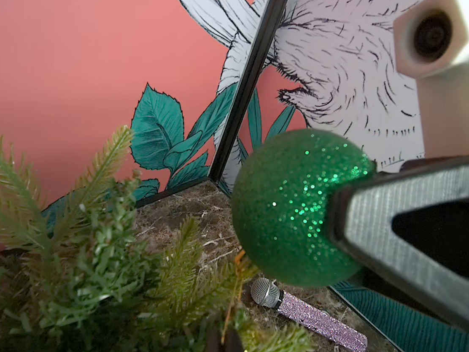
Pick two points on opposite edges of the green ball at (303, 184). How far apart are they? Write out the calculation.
True size: about 4.8 cm
Endpoints: (289, 284), (311, 129)
Size in the image = sqrt((311 - 289)^2 + (284 - 129)^2) = 157 px
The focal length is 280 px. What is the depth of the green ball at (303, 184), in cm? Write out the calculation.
Depth = focal length * true size / size in the image = 280 * 4.8 / 157 = 8.6 cm
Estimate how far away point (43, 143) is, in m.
0.45
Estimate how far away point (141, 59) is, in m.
0.51
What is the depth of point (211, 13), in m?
0.57
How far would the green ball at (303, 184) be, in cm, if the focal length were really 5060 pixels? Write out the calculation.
Depth = focal length * true size / size in the image = 5060 * 4.8 / 157 = 154.7 cm
